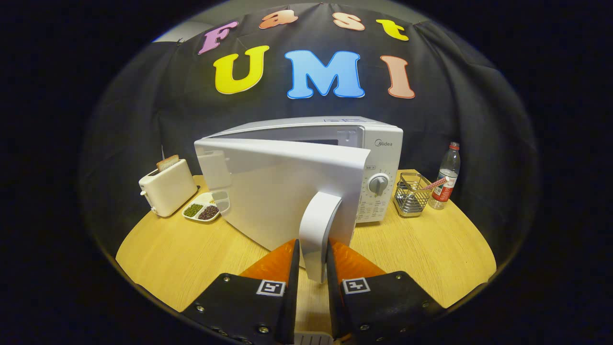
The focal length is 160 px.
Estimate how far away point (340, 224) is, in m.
0.129
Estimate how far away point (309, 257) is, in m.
0.128
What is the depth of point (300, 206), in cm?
14.4
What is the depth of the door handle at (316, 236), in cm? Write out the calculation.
True size ≈ 2.3 cm
Edge pixels: (298, 233), (328, 239)
Size in pixels = √((328 − 298)² + (239 − 233)²) = 31 px
Distance = focal length × true size ÷ size in pixels = 160 × 2.3 ÷ 31 = 11.9 cm
